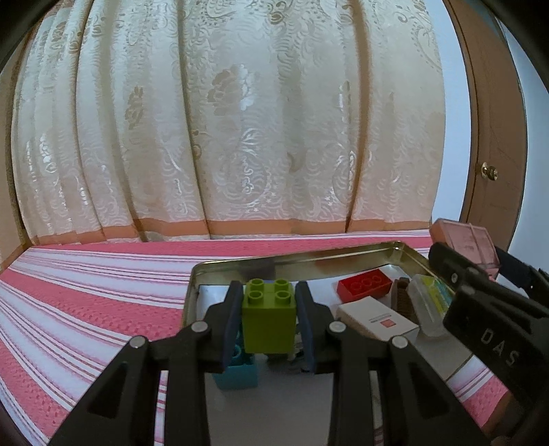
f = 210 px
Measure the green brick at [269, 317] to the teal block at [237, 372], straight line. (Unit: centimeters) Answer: ~5.3 centimeters
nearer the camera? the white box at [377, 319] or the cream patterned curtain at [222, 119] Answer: the white box
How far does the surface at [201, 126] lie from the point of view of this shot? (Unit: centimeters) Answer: ~30.3 centimeters
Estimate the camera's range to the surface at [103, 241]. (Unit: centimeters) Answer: ~36.0 centimeters
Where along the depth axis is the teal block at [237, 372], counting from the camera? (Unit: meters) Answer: ~0.118 meters
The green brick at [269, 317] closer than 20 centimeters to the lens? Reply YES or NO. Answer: YES
